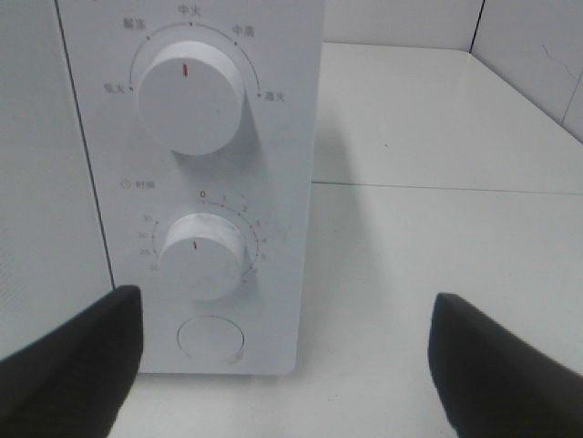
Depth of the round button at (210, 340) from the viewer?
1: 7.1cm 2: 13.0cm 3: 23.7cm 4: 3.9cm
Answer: 3
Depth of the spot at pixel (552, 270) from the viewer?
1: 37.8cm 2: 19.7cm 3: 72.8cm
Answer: 1
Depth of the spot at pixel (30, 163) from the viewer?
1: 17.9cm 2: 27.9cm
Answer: 1
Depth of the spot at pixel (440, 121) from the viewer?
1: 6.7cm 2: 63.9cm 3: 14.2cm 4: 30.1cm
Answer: 2
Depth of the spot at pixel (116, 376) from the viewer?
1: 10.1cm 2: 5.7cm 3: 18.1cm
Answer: 1
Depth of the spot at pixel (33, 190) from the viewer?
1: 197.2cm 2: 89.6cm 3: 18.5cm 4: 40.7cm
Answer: 3
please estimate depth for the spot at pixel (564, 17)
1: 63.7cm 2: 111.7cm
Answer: 1
